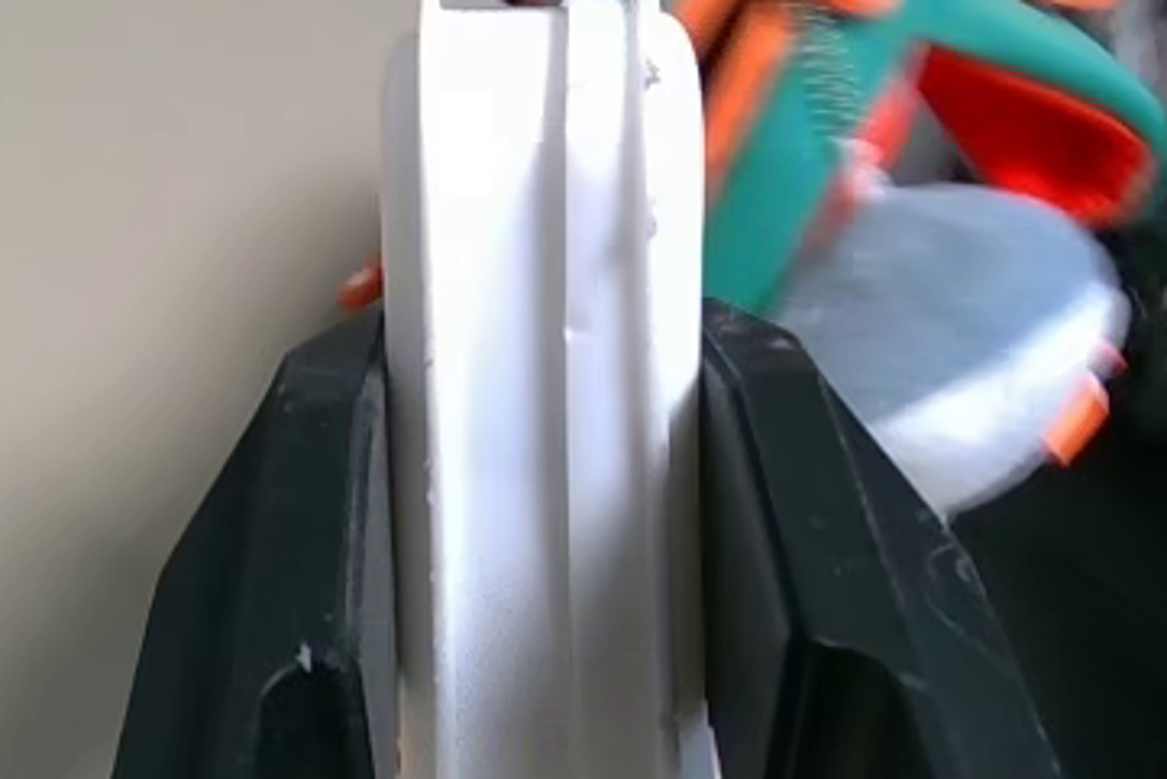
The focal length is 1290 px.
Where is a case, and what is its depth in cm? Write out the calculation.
Location: (547, 360)
Edges: (396, 434), (693, 423)
Span in pixels = √((693 − 396)² + (434 − 423)²) = 297 px
True span ≈ 2.6 cm
Depth = focal length × true span ÷ span in pixels = 1290 × 2.6 ÷ 297 = 11.3 cm
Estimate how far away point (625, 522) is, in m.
0.110
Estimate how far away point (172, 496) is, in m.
0.417
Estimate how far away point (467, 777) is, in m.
0.111
